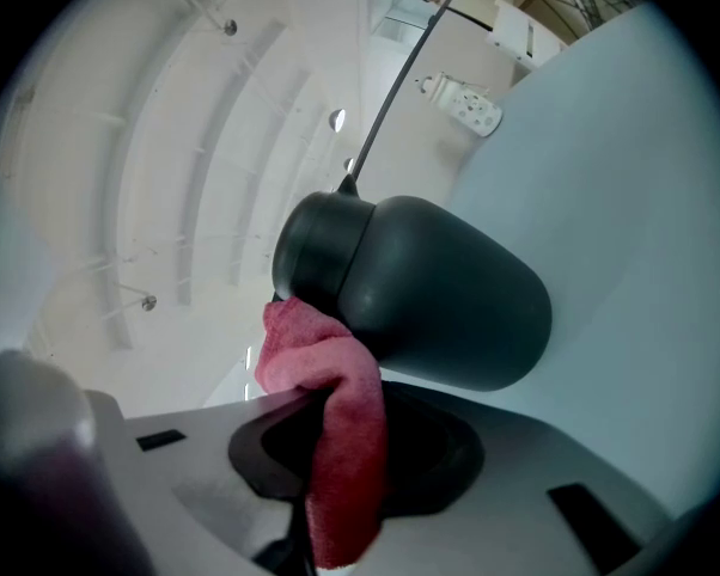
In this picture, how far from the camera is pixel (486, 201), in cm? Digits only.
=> 25.6
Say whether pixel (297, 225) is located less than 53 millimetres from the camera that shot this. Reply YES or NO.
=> NO
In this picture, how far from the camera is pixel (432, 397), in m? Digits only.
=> 0.077
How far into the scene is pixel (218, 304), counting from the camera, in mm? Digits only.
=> 3294
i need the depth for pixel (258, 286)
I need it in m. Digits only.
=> 4.535
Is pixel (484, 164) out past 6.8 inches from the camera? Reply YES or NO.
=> YES
